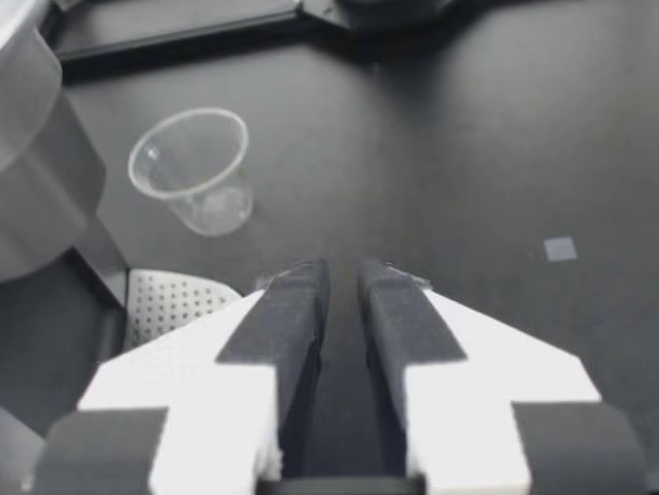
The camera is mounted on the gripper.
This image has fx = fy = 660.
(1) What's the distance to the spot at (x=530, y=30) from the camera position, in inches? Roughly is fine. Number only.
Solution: 24
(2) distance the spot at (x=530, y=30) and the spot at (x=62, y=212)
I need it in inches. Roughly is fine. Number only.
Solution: 19
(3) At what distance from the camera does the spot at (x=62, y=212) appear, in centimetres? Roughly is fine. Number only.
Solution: 26
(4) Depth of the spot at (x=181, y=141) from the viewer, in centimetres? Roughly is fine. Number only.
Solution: 53
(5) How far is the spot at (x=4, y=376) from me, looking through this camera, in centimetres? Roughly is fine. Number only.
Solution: 33
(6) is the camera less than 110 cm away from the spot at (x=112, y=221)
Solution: Yes
